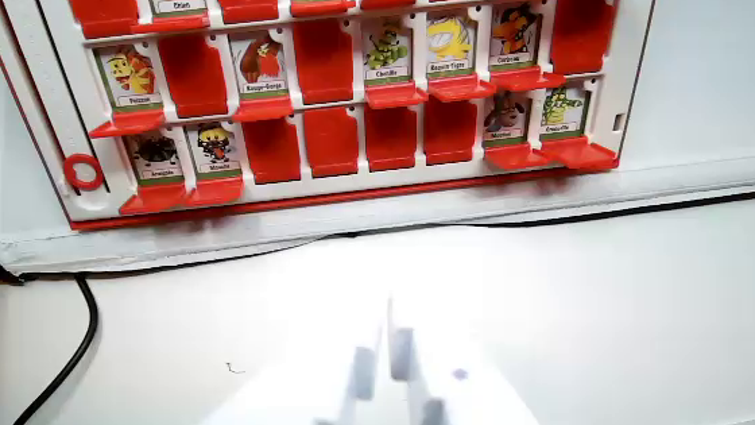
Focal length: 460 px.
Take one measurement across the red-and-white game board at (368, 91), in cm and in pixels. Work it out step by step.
Physical span ≈ 31.4 cm
Edges: (12, 91), (634, 91)
Span in pixels = 634 − 12 = 622 px
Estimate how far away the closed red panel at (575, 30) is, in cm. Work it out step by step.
Physical span ≈ 3.0 cm
Edges: (552, 28), (611, 35)
Span in pixels = √((611 − 552)² + (35 − 28)²) = 59 px
Depth = focal length × physical span ÷ span in pixels = 460 × 3.0 ÷ 59 = 23.4 cm
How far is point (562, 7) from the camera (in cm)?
22.6
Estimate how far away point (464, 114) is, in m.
0.248
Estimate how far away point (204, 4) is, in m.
0.215
